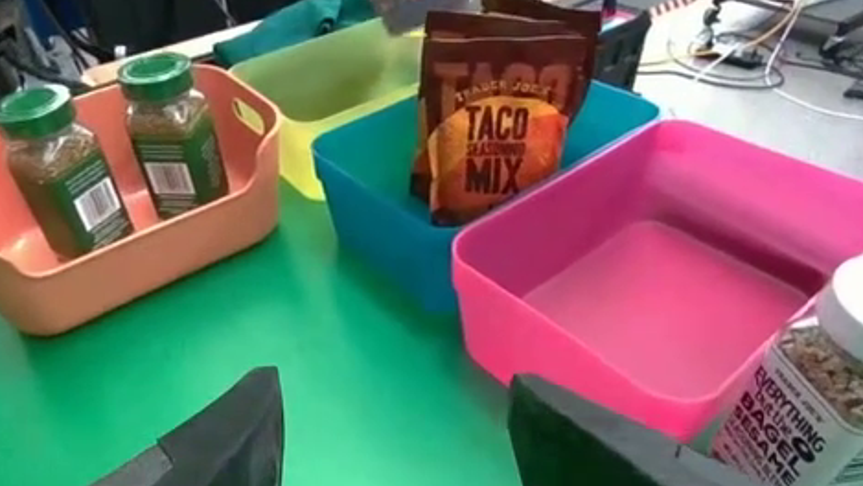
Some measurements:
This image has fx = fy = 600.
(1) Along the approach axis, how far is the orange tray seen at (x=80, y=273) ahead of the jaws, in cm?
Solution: roughly 21.1cm
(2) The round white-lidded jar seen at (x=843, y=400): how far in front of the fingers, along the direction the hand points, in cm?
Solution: roughly 6.8cm
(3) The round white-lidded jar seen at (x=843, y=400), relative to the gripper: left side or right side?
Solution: right
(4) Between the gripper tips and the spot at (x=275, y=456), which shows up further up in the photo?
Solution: the gripper tips
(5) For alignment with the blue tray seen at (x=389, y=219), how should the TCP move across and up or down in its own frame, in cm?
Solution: right: 1.1cm, down: 2.1cm
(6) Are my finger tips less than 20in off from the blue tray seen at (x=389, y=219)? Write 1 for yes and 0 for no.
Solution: 1
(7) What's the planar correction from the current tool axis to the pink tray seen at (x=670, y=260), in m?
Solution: right: 0.180m, down: 0.051m
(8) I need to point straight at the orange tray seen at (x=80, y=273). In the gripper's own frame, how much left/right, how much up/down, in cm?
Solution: left: 15.5cm, down: 4.9cm
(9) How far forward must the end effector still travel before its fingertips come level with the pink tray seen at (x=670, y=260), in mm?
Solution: roughly 242mm
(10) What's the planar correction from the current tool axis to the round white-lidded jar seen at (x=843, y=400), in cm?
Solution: right: 14.5cm, down: 4.2cm
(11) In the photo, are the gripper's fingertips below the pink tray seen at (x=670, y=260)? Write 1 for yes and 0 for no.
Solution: 1
